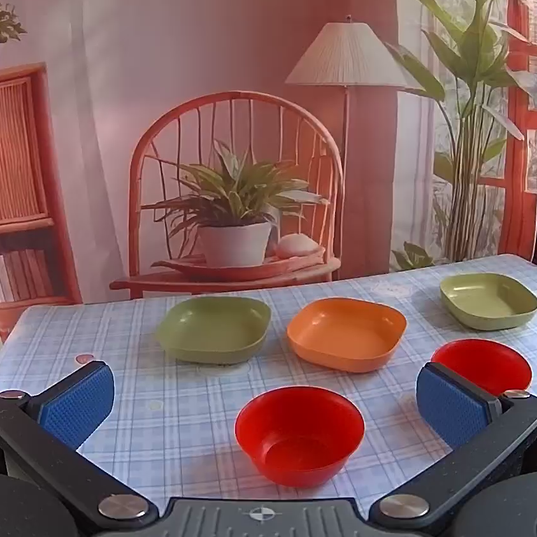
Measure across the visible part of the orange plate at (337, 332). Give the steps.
Physical size ≈ 14.7 cm
Edges: (290, 321), (397, 345)
Apparent size = √((397 − 290)² + (345 − 321)²) = 110 px
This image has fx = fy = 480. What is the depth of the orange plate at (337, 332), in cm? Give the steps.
Distance from the camera = focal length × physical size ÷ apparent size = 480 × 14.7 ÷ 110 = 64.1 cm
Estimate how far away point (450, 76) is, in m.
0.89
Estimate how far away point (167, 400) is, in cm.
53.3
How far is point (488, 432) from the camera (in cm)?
7.9
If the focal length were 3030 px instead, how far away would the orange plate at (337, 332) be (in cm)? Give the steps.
Distance from the camera = focal length × physical size ÷ apparent size = 3030 × 14.7 ÷ 110 = 404.9 cm
